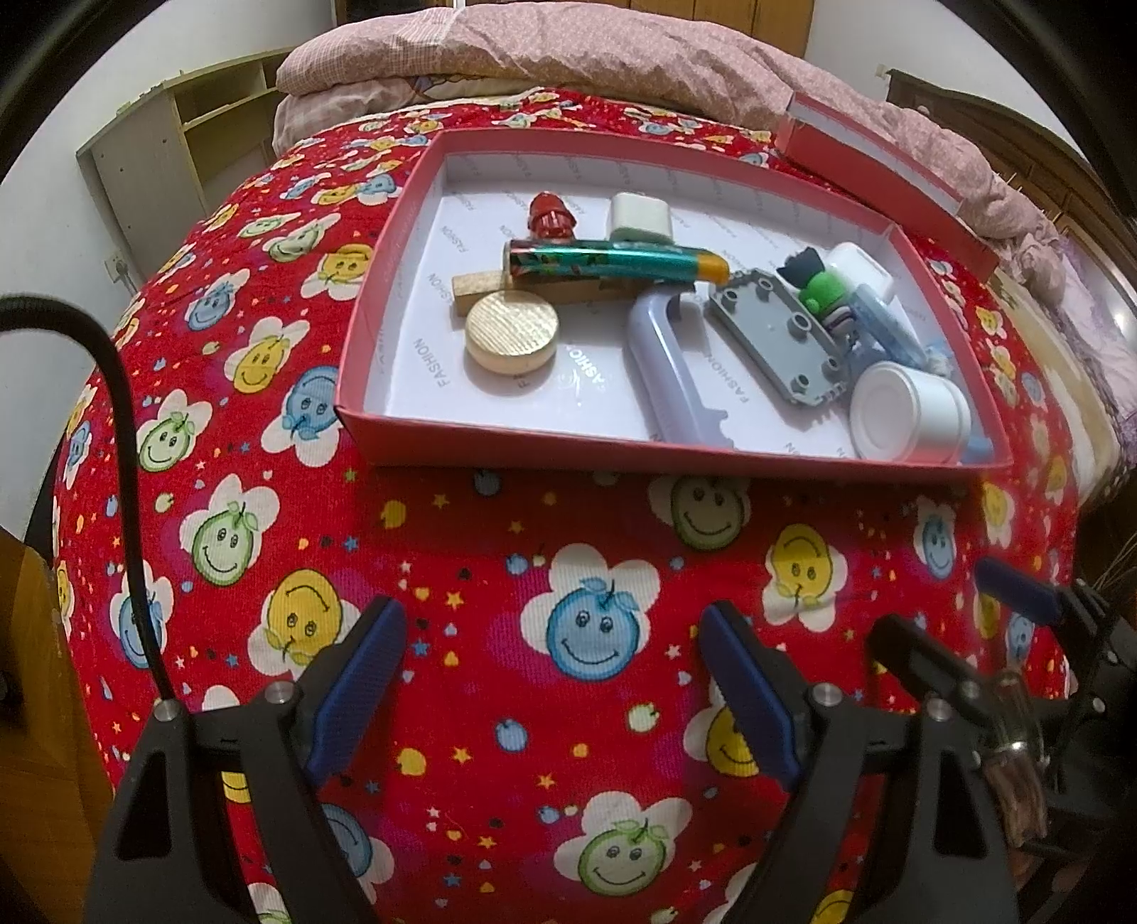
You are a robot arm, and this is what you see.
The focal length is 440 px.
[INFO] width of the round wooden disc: 2.9 cm
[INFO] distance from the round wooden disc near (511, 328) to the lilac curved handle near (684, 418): 6.1 cm
